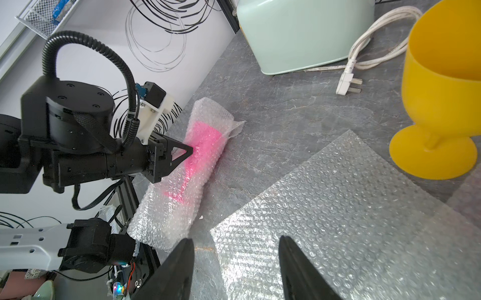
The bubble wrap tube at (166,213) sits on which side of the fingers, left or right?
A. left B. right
A
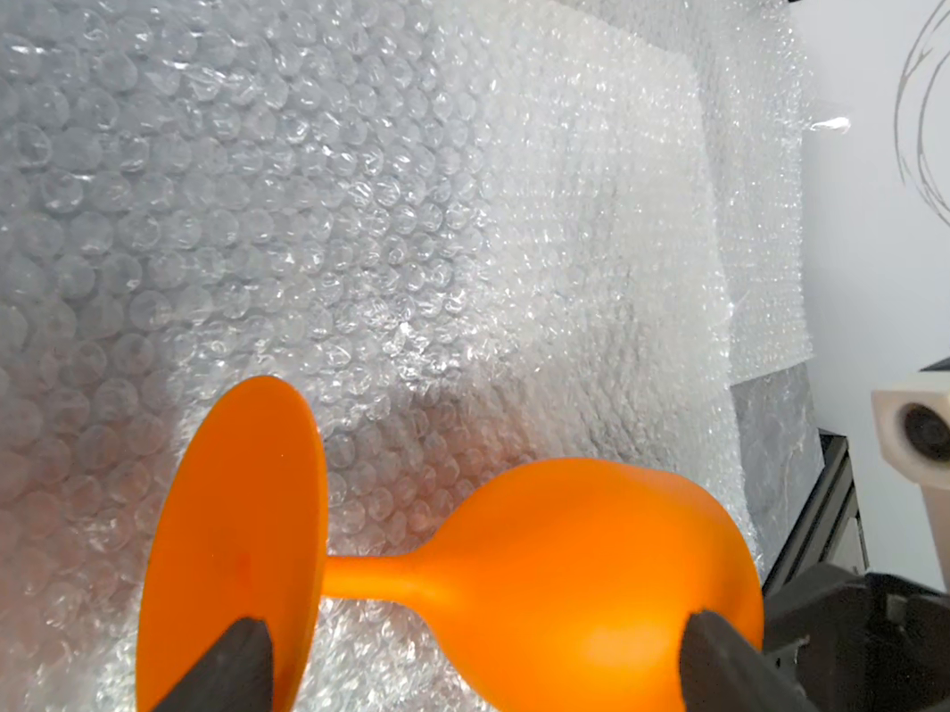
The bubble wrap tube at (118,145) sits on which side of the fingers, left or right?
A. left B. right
A
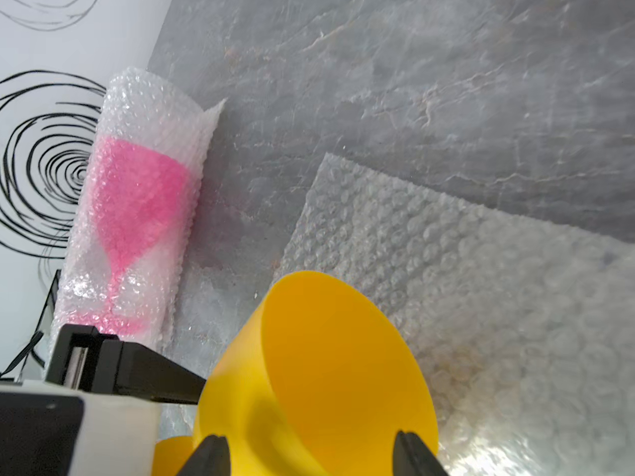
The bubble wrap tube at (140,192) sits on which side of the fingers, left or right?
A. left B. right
A
